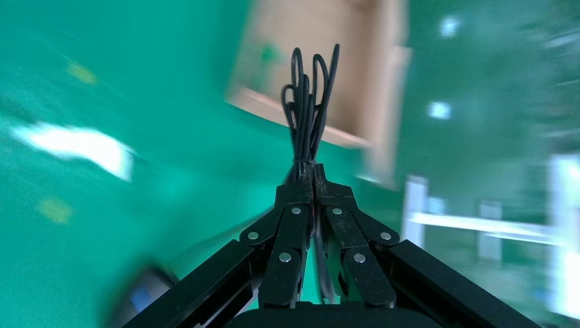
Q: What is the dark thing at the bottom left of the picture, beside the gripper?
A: a blurry, dark, rounded object
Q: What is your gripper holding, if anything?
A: It is holding a bundled black cable with several loops.
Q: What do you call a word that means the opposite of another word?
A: A word that means the opposite of another is called an antonym.
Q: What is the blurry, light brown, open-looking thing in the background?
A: It looks like an open cardboard box.
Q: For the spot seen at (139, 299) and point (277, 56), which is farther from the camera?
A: Point (277, 56)
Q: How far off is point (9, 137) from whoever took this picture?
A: Approx. 234 millimeters
